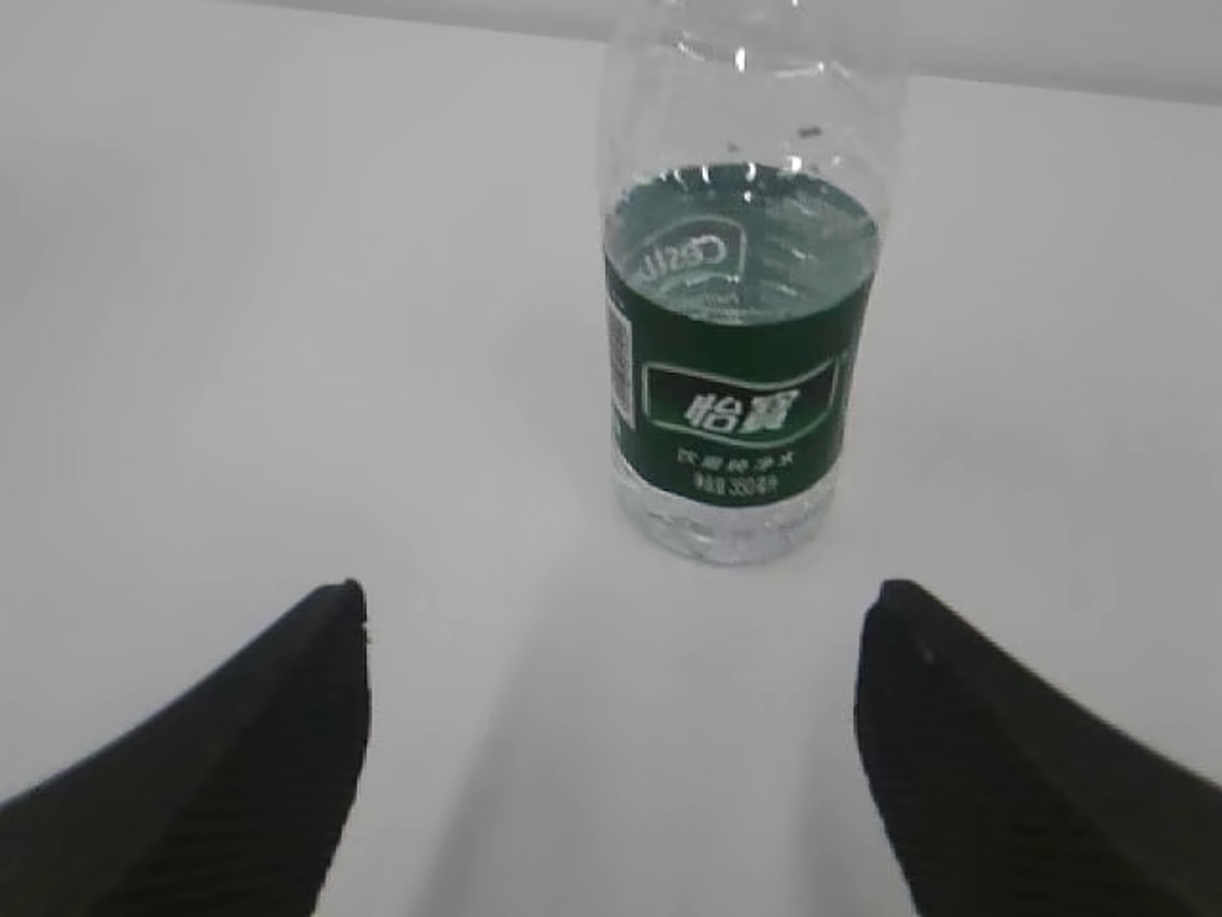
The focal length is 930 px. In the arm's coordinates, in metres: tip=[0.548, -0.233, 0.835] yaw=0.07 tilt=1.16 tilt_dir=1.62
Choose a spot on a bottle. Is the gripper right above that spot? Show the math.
Bottle: pixel (739, 400)
Spot straight below the gripper: (587, 848)
Error right in the image ≈ 0.030 m
Error up in the image ≈ 0.069 m
Image right, in the arm's axes = (cos(yaw), sin(yaw)) = (cos(0.07), sin(0.07)) = (0.998, 0.070)
Image up, in the arm's axes = (-sin(yaw), cos(yaw)) = (-0.070, 0.998)
Move = error right · image right + error up · image up = 0.030 · (0.998, 0.070) + 0.069 · (-0.070, 0.998) = (0.025, 0.071) m
Goal = tip + move = (0.548, -0.233) + (0.025, 0.071) = (0.573, -0.162) m
Length of the move = √(0.025² + 0.071²) = 0.075 m
Lined up (within 0.02 m)? 0.075 ≥ 0.02, so no
